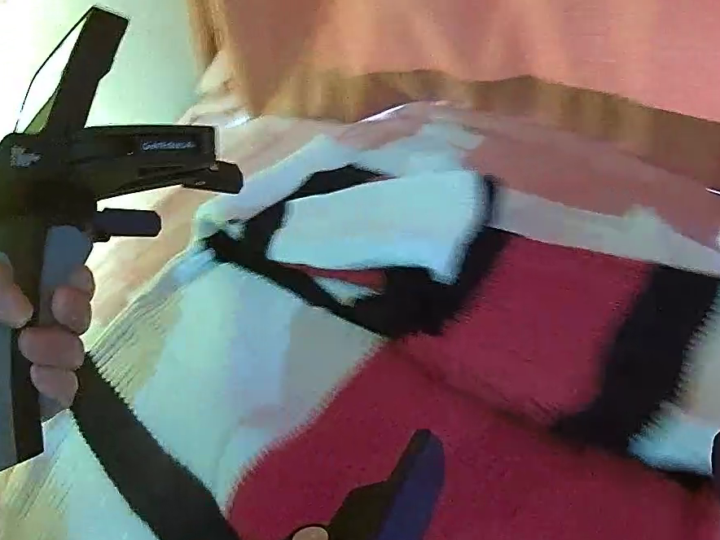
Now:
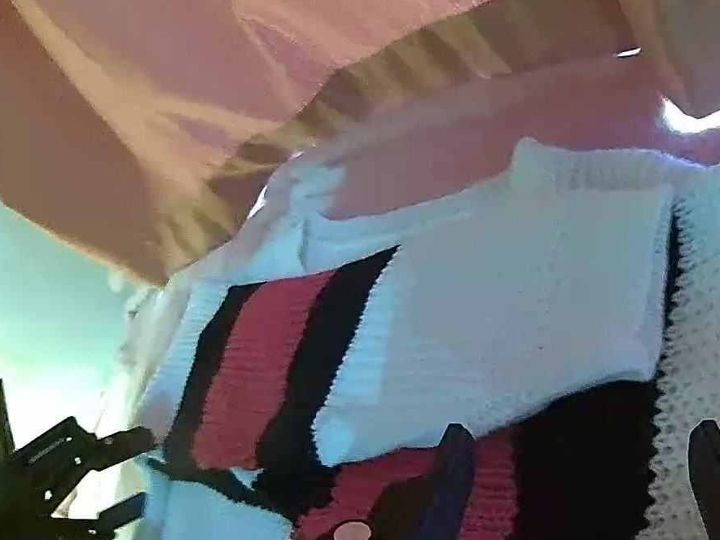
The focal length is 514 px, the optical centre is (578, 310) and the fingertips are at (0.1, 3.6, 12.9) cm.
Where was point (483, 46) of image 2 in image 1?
[642, 132]
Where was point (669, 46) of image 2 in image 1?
out of view
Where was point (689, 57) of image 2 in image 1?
out of view
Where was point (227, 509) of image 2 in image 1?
[298, 312]
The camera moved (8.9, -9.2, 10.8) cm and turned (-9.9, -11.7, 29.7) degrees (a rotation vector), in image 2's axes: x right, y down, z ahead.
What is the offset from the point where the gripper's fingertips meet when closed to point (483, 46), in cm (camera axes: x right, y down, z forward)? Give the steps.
In image 1: (642, 132)
Lens distortion: significant, but it mostly cancels in the depth
With the camera's turn undone = (642, 132) rotated by (9.9, 11.7, -29.7) degrees = (624, -16)
Shift in x = 624 - 483 = 141 px
Pixels from centre = 624 - 578 = 46 px
Depth = (focal length × move right - pixels from centre × move ahead) / shift = (514 × 8.9 - 46 × 10.8) / 141 = (4574.6 - 496.8) / 141 = 4077.8 / 141 = 28.9 cm
Right of the camera ≈ -6.0 cm
Down from the camera ≈ -16.6 cm
From the fingertips = (right, down, depth) - fingertips = (-6.0, -16.6, 28.9) - (0.1, 3.6, 12.9) = (-6.1, -20.2, 16.0) cm
Is that point where the fingertips would close? no
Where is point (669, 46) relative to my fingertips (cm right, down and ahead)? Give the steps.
In image 1: out of view, so can't triangulate
Estimated depth ≈ 19.7 cm
Right of the camera ≈ 3.9 cm
Down from the camera ≈ -11.4 cm
From the fingertips = (right, down, depth) - fingertips = (3.9, -11.4, 19.7) - (0.1, 3.6, 12.9) = (3.8, -15.0, 6.8) cm
Is that point where the fingertips would close? no
